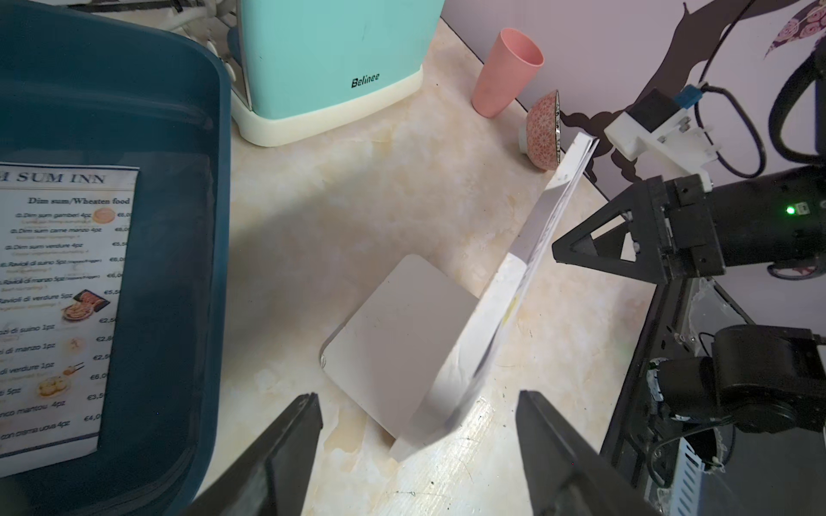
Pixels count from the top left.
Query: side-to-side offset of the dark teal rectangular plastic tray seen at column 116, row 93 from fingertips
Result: left by 261 millimeters
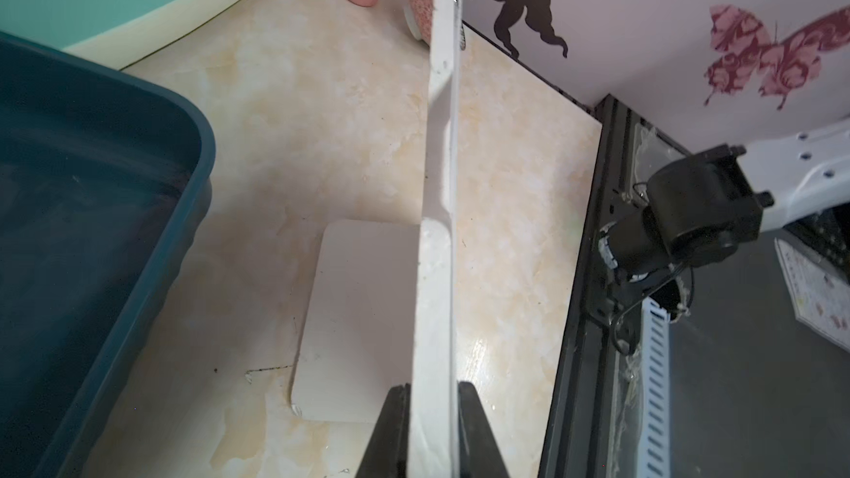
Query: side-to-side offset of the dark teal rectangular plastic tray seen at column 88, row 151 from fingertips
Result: left by 262 millimeters
